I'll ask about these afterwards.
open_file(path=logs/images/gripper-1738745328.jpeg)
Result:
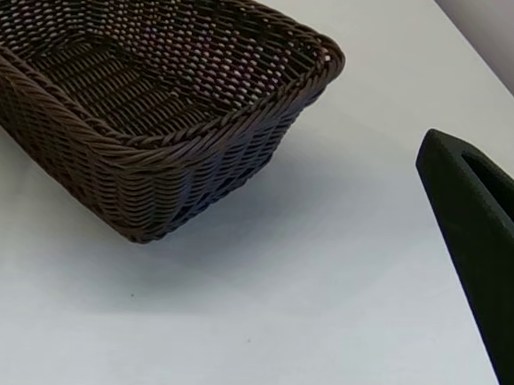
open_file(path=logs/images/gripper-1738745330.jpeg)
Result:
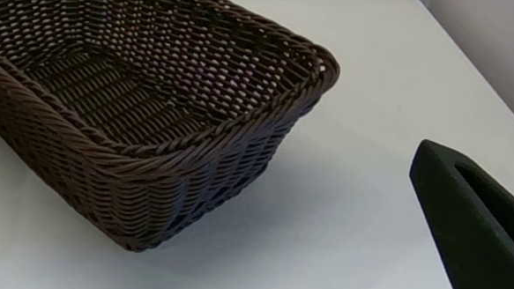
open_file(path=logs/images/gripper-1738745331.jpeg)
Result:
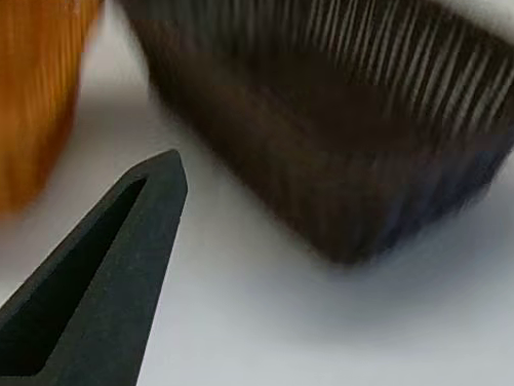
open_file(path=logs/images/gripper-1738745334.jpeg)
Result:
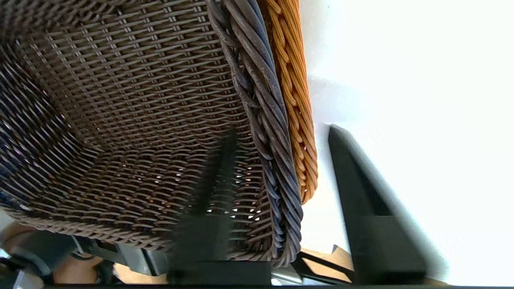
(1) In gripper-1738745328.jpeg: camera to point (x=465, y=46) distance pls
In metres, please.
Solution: 0.687 meters
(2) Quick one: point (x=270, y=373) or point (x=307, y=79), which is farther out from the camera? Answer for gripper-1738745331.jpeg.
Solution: Point (x=307, y=79)
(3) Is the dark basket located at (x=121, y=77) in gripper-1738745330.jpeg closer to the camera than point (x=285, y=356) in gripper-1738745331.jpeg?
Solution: No
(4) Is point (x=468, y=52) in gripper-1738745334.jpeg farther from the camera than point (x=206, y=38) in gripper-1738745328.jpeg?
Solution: No
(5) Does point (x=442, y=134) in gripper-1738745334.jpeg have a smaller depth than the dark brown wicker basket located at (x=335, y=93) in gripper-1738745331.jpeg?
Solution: Yes
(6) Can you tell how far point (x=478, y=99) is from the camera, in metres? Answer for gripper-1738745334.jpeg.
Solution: 0.268 meters
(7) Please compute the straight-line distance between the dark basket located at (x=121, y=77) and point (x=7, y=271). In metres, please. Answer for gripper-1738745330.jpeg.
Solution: 0.253 meters
